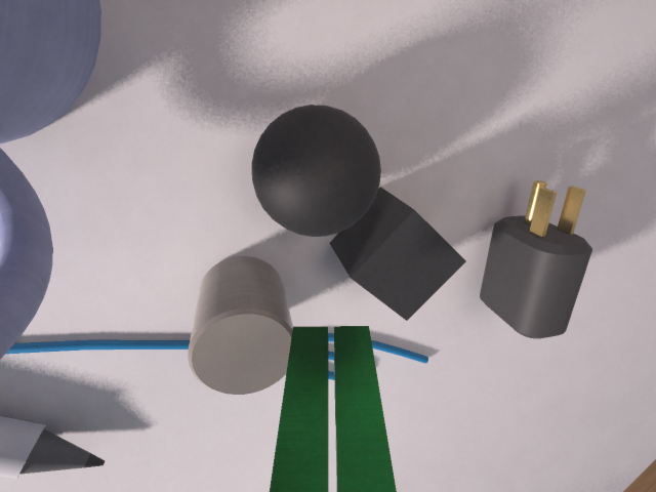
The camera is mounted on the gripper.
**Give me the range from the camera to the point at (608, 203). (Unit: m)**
0.171m

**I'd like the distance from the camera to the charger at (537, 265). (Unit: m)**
0.133m

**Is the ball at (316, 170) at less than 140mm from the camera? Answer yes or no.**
Yes

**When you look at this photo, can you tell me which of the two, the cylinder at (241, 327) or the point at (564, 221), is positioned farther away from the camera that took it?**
The point at (564, 221)

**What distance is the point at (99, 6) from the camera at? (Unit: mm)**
100mm

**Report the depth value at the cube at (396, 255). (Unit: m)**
0.119m

